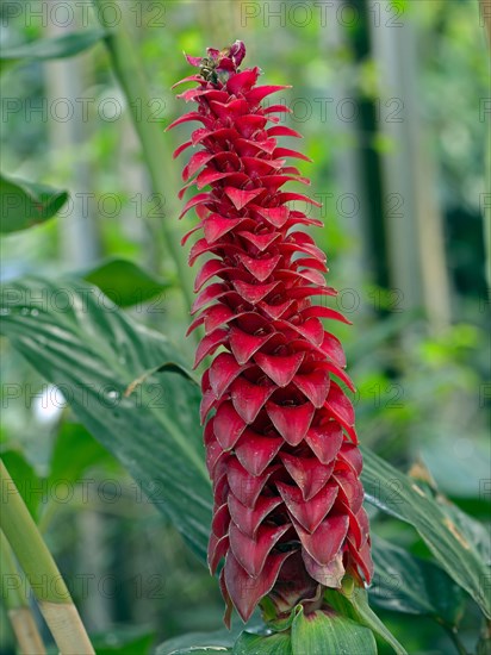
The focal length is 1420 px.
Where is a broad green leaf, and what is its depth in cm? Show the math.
Location: (414, 585)
Endpoints: (373, 560), (460, 613)
Apparent size = sqrt((460 - 373)^2 + (613 - 560)^2) = 102 px
True size: about 5.0 cm
Depth = focal length * true size / apparent size = 1420 * 5.0 / 102 = 69.6 cm
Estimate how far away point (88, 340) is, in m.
0.69
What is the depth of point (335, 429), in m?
0.51
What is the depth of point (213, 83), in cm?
51.9
